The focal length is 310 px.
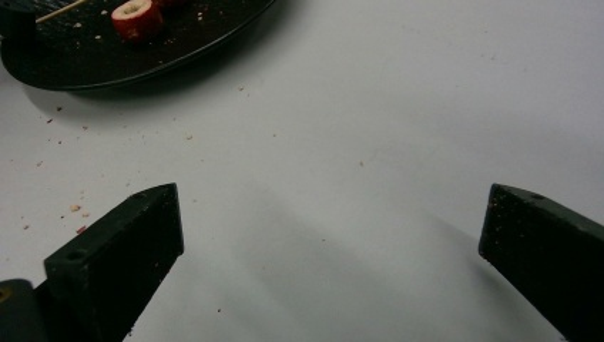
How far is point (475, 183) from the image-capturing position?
11.7cm

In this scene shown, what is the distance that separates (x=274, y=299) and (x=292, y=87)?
0.347 feet

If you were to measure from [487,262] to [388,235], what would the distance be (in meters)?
0.033

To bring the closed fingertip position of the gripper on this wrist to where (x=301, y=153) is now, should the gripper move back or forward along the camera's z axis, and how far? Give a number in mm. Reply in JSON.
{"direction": "forward", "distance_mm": 27}

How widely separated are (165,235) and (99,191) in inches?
3.61

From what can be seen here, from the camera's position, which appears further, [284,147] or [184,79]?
[184,79]

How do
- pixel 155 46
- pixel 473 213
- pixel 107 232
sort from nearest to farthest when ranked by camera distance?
pixel 107 232
pixel 473 213
pixel 155 46

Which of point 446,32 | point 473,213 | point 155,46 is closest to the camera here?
point 473,213

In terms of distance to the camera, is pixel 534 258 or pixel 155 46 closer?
pixel 534 258

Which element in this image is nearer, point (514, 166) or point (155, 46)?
point (514, 166)

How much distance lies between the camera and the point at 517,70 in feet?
0.473

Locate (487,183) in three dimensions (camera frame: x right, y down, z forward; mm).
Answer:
(71, 4, 116)

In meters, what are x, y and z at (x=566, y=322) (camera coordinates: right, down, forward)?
(0.056, 0.032, 0.065)

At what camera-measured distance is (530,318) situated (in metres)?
0.091

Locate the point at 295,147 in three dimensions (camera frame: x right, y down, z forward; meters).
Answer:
(-0.002, -0.011, 0.141)

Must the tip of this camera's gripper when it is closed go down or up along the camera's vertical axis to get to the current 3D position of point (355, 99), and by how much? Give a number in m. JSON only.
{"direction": "up", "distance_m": 0.044}

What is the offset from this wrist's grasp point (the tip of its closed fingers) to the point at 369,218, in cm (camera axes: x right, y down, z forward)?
(1.7, 0.9, 0.4)

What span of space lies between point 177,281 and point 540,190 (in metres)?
0.138

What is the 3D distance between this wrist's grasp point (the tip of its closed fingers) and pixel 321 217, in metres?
0.012

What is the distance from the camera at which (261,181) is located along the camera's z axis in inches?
5.28

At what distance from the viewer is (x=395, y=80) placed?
0.154 metres

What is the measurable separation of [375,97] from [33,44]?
0.225m

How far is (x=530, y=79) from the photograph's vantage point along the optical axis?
14.0 cm

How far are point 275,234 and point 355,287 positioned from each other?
0.035 metres

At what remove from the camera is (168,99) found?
17.6 cm

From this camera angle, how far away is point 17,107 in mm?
198

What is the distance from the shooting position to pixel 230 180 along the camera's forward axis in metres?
0.138
